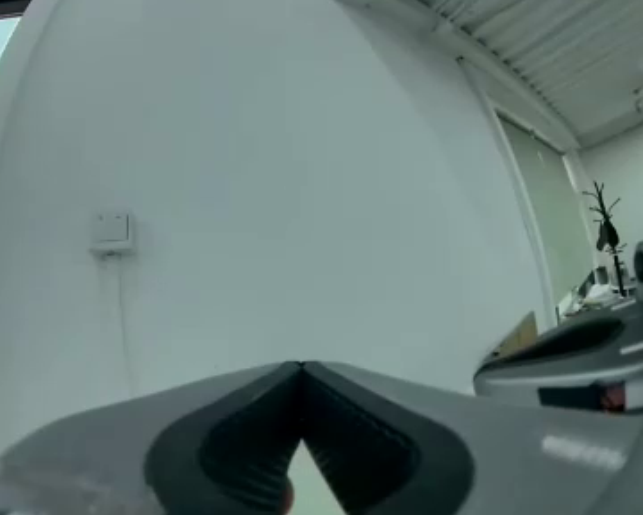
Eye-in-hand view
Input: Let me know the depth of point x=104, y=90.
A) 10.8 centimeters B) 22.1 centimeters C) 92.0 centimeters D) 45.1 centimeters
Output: D
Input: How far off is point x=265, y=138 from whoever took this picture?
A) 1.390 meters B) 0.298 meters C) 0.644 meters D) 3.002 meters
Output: C
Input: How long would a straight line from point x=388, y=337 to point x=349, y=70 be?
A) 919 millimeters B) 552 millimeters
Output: A
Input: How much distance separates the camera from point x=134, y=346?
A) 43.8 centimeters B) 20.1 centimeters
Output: A
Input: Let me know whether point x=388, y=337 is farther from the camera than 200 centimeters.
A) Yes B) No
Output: B
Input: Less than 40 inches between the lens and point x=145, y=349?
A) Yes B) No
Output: A
